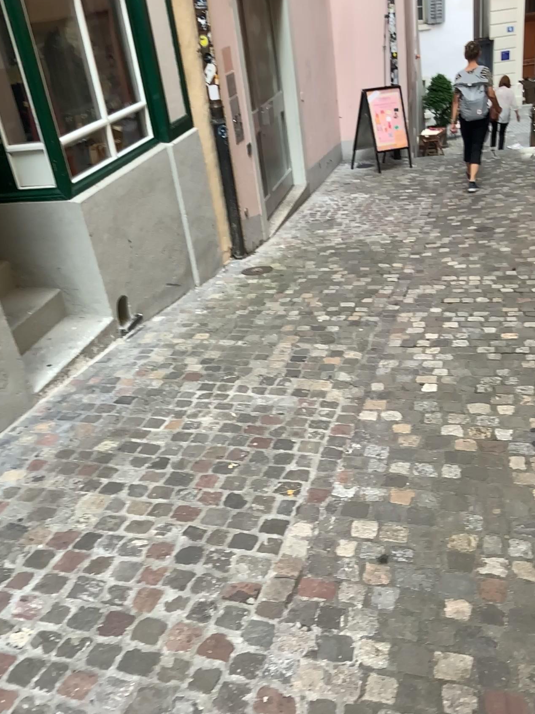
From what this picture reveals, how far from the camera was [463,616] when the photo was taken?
192 centimetres

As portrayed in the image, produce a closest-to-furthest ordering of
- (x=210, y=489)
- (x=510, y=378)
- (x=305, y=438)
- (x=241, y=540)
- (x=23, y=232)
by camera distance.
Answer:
(x=241, y=540) → (x=210, y=489) → (x=305, y=438) → (x=510, y=378) → (x=23, y=232)

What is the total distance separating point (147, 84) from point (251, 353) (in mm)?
2099

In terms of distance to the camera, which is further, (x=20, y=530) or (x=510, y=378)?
(x=510, y=378)

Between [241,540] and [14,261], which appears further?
[14,261]

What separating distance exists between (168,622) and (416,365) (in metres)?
2.04

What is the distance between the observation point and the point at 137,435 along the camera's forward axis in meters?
3.06

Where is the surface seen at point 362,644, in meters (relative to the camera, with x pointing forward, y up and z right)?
(1.85, -0.79, 0.26)

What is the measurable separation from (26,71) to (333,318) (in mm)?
2237

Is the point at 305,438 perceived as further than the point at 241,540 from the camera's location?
Yes

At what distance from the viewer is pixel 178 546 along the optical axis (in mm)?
2308

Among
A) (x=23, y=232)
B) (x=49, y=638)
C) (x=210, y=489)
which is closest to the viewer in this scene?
(x=49, y=638)

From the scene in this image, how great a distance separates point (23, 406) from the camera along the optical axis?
327 cm

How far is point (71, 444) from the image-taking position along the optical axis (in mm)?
3021

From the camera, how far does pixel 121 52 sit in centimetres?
436

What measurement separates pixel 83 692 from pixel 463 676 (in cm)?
99

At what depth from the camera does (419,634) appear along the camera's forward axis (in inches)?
73.6

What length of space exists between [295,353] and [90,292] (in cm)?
128

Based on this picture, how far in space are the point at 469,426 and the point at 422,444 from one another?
26 centimetres

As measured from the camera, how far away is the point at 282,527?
2.38 m

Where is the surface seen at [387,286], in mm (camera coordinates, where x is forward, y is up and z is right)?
(4905, 511, 874)

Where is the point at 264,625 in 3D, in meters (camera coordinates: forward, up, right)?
(1.95, -0.78, -0.01)

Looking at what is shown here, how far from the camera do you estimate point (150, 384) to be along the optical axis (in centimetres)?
355
